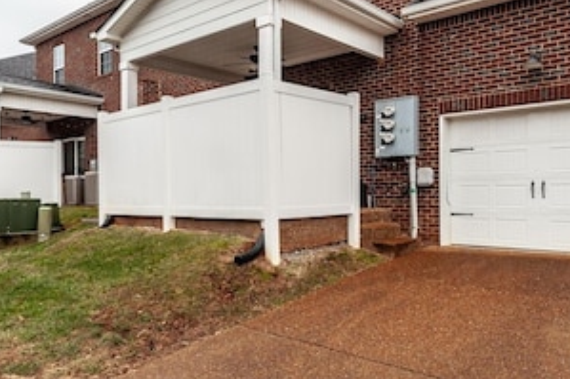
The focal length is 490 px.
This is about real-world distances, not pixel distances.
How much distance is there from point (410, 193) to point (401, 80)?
6.13 ft

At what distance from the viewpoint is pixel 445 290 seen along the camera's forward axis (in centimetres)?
526

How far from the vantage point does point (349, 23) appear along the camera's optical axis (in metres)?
7.32

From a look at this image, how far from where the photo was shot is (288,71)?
952cm

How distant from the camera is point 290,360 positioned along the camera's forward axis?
148 inches

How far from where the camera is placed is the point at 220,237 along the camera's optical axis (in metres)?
6.32

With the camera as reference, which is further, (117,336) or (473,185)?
(473,185)

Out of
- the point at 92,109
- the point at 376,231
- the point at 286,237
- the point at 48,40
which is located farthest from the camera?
the point at 48,40

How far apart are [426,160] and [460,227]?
116 centimetres

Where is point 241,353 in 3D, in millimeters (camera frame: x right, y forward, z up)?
(-353, 3974, -1319)

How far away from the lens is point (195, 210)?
6810 mm

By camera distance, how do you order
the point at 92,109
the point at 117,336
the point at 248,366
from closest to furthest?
the point at 248,366 < the point at 117,336 < the point at 92,109

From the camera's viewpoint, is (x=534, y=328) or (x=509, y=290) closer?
(x=534, y=328)

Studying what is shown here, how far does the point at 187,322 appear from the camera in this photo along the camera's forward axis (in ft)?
15.3

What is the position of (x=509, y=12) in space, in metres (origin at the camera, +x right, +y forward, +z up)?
(3.25, 6.97, 2.57)

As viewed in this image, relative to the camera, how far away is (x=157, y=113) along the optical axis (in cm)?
742

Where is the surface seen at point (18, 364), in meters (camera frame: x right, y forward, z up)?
(-2.12, 3.92, -1.39)

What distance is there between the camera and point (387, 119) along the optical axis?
7.93 m

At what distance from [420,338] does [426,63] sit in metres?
5.07

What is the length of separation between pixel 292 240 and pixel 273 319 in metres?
1.60

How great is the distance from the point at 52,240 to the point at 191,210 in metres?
3.09

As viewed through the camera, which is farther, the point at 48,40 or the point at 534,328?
the point at 48,40

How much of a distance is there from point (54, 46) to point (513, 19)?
16.2 m
